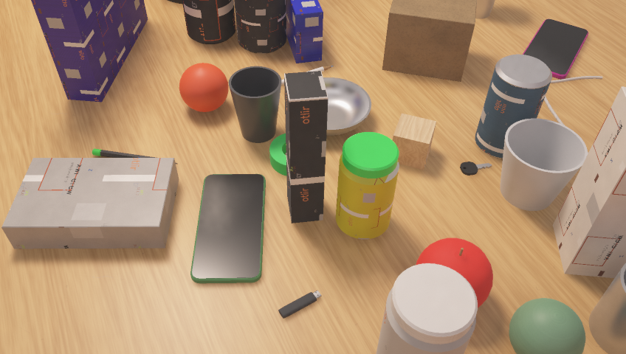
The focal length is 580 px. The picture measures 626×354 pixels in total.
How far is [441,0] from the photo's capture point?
33.03 inches

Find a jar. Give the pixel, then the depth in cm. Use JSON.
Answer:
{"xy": [366, 184], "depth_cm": 58.7}

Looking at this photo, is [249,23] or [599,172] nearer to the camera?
[599,172]

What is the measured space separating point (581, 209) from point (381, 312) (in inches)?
9.16

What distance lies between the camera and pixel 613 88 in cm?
86.2

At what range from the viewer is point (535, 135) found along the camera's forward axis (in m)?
0.70

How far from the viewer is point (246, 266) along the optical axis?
2.038 feet

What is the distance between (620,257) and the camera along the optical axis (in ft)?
1.97

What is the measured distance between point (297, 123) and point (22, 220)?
1.041 ft

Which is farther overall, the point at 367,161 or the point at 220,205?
the point at 220,205

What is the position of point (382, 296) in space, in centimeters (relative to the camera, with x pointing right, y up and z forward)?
(7.2, -12.6, 60.7)

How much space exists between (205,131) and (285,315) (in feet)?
1.00

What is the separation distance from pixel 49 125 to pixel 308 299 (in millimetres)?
448

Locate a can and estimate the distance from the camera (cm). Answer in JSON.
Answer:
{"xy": [511, 99], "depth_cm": 68.4}

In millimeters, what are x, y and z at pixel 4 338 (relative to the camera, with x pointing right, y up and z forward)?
(-303, -158, 568)

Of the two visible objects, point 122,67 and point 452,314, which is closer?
point 452,314

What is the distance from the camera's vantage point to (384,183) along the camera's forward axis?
1.936 ft

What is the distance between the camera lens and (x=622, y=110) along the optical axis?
525mm

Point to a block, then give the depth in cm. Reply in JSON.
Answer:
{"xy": [413, 140], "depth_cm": 70.9}

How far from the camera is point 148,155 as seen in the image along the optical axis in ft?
2.45
